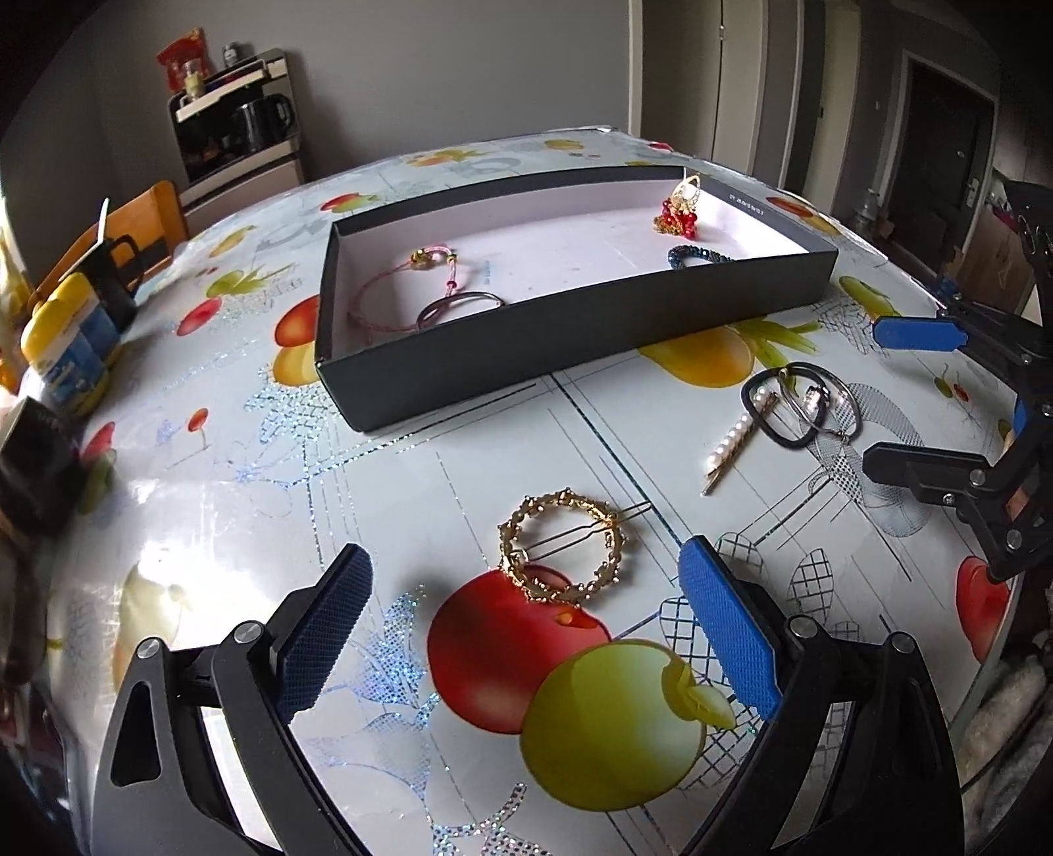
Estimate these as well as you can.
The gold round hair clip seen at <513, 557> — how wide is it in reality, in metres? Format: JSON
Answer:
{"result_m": 0.039}
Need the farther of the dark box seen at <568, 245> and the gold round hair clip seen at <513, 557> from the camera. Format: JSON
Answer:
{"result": "dark box"}
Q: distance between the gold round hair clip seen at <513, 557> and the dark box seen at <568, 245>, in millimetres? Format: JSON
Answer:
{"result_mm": 209}
